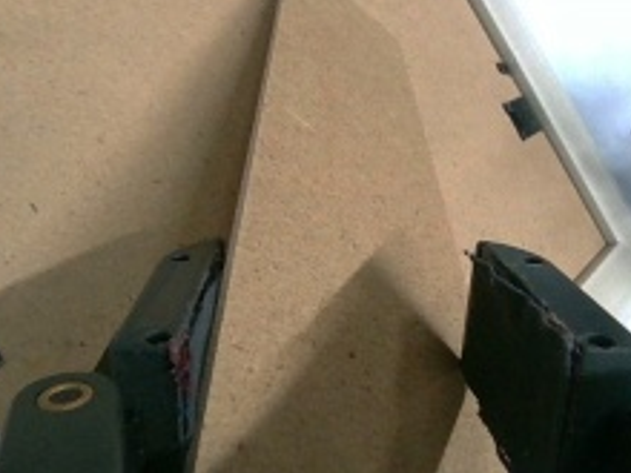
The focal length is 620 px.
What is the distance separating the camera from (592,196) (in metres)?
0.231

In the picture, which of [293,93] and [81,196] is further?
[293,93]

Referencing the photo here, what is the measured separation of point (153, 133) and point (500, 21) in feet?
0.526

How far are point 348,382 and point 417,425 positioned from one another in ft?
0.041

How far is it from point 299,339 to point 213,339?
13 millimetres

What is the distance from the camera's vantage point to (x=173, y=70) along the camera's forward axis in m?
0.139

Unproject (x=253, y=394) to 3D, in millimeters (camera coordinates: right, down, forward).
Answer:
(-8, 20, 78)

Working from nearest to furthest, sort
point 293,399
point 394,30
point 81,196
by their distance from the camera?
1. point 293,399
2. point 81,196
3. point 394,30

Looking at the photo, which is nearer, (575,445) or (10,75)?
(575,445)

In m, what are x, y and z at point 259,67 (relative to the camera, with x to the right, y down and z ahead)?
(-0.014, -0.042, 0.159)

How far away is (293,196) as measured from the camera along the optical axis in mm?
106

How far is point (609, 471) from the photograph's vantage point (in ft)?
0.238

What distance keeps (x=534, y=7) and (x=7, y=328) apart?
28.1cm

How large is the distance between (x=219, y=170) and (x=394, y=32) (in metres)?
0.097

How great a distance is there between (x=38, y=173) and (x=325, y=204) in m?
0.050

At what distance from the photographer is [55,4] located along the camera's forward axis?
0.134 m

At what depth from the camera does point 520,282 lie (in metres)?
0.087

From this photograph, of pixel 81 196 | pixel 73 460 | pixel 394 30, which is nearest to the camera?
pixel 73 460

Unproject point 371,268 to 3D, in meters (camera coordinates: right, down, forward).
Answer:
(0.009, 0.005, 0.106)

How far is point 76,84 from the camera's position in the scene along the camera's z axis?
0.120m

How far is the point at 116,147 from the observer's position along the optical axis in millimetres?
120

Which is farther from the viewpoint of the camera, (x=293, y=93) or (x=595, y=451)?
(x=293, y=93)

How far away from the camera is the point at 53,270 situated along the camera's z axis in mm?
101
